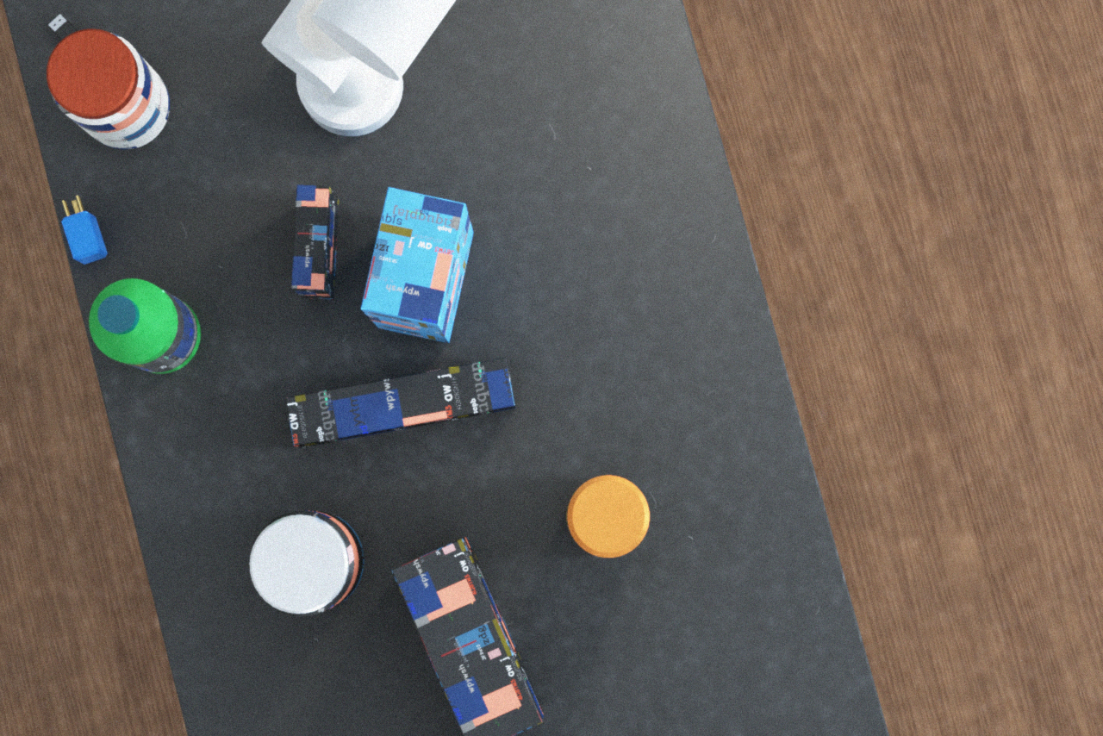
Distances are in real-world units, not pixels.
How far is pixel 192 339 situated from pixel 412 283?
234 mm

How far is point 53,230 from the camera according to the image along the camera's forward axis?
2.24m

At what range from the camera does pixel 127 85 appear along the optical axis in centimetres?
149.4

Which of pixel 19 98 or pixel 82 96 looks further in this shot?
pixel 19 98

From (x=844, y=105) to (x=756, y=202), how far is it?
163 mm

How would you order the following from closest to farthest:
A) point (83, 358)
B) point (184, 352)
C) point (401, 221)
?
point (401, 221) < point (184, 352) < point (83, 358)

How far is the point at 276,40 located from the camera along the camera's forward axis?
55.19 inches

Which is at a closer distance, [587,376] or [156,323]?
[156,323]

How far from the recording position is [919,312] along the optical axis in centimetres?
222.9

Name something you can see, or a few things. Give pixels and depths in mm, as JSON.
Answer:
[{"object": "bottle", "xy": [144, 327], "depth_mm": 1466}, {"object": "charger", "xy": [83, 234], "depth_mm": 1582}]

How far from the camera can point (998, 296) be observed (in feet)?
7.32

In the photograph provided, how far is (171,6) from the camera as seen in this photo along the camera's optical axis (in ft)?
5.35

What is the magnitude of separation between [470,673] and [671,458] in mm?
263

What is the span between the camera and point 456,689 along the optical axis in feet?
4.89

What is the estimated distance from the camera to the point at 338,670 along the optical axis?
1584 mm

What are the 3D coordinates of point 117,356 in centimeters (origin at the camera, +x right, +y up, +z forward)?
(-35.0, 0.9, 148.4)

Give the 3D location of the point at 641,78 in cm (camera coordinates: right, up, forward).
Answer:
(8.0, 25.5, 162.5)

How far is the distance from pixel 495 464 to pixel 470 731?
23.7cm
